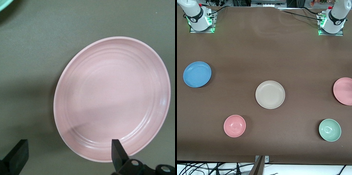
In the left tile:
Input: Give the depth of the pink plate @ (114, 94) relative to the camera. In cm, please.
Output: 24.2cm
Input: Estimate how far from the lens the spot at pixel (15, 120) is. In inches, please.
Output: 7.8in
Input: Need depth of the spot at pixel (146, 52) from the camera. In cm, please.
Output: 22.6cm
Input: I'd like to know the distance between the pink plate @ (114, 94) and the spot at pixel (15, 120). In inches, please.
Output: 6.3in
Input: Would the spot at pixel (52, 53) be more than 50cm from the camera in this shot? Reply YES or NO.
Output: NO
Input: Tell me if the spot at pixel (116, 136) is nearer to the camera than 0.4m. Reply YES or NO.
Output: YES
